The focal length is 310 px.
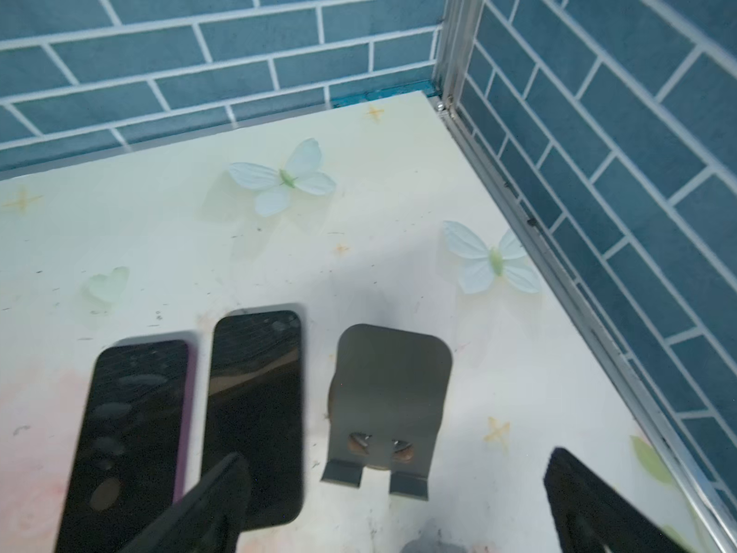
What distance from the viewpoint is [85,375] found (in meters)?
0.265

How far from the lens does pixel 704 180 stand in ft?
0.716

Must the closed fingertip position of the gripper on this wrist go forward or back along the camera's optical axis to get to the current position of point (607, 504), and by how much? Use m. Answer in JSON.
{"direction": "back", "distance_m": 0.027}

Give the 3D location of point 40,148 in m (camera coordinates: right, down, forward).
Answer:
(-0.354, -0.129, 0.373)

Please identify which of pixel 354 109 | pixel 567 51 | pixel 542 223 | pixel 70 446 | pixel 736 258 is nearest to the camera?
pixel 736 258

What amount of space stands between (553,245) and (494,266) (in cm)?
12.3

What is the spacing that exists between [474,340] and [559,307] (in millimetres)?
97

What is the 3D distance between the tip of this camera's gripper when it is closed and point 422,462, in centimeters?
12.5

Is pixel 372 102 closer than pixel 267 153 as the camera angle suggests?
No

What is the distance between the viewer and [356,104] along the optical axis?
1.375 feet

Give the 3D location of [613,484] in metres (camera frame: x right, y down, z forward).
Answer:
(0.196, 0.156, 0.228)

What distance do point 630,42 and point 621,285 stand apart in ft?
0.663

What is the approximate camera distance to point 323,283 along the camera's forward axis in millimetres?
303

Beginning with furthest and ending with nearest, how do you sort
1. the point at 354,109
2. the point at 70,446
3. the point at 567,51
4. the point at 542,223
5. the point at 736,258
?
the point at 354,109
the point at 542,223
the point at 567,51
the point at 70,446
the point at 736,258

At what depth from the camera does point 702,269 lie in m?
0.232

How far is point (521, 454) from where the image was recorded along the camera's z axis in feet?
0.782

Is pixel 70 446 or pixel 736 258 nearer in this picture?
pixel 736 258

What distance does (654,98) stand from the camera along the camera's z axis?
238 millimetres

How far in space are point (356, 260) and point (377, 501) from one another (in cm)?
19.3

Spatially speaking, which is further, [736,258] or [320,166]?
[320,166]

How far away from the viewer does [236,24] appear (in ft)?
1.117

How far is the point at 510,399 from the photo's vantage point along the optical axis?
25.7cm

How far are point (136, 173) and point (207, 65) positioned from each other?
134 mm

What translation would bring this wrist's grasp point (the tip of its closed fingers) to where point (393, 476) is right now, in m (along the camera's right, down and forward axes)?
(0.011, 0.069, 0.108)

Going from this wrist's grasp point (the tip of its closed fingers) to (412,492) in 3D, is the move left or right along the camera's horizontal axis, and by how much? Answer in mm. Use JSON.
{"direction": "right", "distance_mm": 23}

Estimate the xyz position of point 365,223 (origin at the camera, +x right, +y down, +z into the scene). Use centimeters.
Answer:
(-0.1, -5.2, 33.5)

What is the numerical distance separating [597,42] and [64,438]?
528 millimetres
